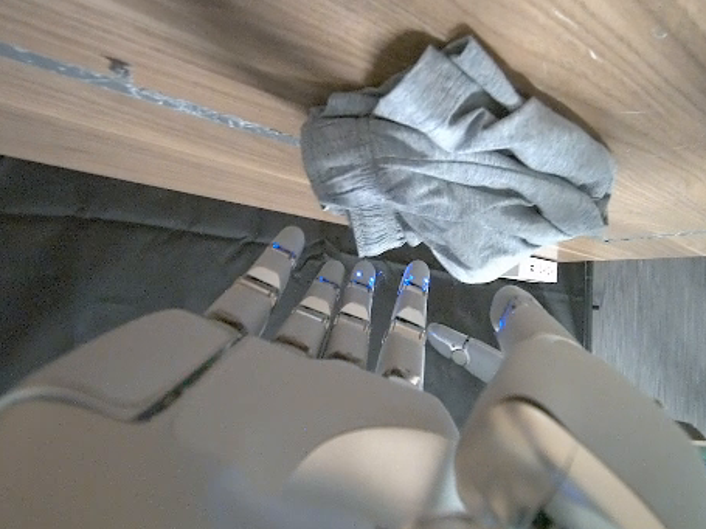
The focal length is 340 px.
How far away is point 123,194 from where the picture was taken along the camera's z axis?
0.450m

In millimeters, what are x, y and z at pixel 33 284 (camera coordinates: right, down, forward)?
(-357, 22, 412)

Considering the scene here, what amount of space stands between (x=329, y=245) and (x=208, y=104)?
34.9 centimetres

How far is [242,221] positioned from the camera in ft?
1.675

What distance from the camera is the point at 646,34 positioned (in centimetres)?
13.9

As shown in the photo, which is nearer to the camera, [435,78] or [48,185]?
[435,78]

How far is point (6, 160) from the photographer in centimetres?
40.8

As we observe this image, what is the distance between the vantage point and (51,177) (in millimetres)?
422

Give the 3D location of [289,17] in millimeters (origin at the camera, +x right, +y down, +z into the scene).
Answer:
(-27, -98, 154)

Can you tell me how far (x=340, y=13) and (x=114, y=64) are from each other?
13.0 centimetres

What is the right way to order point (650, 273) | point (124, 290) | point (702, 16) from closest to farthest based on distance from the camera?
point (702, 16)
point (124, 290)
point (650, 273)

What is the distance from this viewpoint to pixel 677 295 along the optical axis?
1512 millimetres

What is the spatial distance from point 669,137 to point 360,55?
20.6 cm

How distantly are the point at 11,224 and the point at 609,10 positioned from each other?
1.809ft

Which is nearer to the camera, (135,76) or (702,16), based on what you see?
(702,16)

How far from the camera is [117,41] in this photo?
0.179m

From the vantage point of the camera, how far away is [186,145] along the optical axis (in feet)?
0.958

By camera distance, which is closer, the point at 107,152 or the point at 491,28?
the point at 491,28

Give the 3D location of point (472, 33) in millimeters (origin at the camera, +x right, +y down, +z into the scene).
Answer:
(53, -93, 150)

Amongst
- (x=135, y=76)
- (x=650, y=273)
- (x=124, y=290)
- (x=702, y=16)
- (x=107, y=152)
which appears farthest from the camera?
(x=650, y=273)

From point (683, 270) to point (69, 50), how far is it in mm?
2141

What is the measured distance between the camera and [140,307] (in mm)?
451

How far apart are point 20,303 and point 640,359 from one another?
219.3cm
